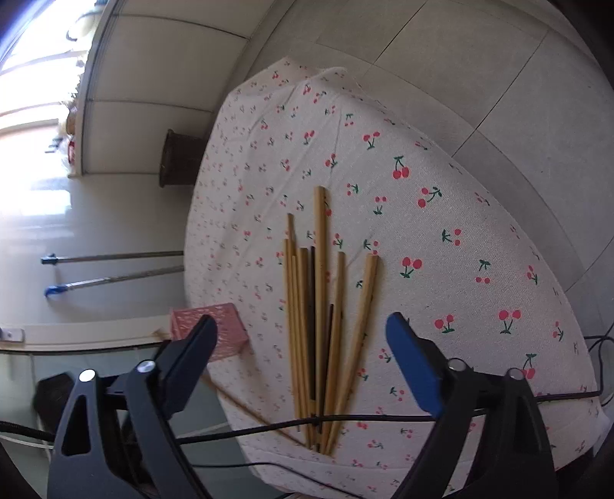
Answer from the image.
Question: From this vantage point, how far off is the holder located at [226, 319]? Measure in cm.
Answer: Maybe 33.3 centimeters.

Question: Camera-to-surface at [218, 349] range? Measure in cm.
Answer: That's 30.4 centimeters.

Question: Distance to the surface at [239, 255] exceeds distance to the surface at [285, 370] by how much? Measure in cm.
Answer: Around 7.0 centimeters, I think.

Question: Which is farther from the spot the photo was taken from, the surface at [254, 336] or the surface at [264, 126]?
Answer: The surface at [254, 336] is deeper.

